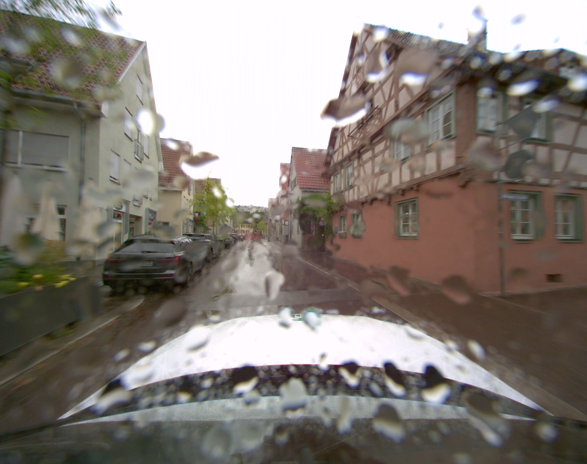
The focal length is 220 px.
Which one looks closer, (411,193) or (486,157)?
(486,157)

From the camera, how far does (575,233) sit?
611 cm

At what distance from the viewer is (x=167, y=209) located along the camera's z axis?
20.9 m

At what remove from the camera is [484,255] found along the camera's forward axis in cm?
531

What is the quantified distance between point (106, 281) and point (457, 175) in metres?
8.79

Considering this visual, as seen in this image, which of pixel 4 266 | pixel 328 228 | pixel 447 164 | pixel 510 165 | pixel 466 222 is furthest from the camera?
pixel 328 228

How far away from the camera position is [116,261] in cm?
512

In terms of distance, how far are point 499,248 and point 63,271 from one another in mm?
8843

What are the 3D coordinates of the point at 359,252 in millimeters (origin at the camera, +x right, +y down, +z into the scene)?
(2973, 1037, 10566)

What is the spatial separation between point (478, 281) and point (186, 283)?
7.08m

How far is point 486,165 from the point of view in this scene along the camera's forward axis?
5.52m

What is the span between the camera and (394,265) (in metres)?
8.04

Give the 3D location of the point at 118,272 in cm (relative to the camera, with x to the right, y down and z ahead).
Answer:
(-409, 93, 502)

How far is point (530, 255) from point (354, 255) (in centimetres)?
625

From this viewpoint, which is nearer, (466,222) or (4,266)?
(4,266)

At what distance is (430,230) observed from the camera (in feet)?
21.4

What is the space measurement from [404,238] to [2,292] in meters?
8.78

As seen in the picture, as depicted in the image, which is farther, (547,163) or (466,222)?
(547,163)

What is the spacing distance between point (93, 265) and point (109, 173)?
294 inches

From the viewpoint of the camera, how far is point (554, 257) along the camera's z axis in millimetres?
5785

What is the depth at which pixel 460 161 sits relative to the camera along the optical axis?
5.50 metres

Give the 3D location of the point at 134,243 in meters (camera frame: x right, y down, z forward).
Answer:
(-3.89, 0.31, 5.22)

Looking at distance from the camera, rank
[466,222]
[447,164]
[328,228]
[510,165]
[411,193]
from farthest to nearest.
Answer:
1. [328,228]
2. [411,193]
3. [447,164]
4. [466,222]
5. [510,165]
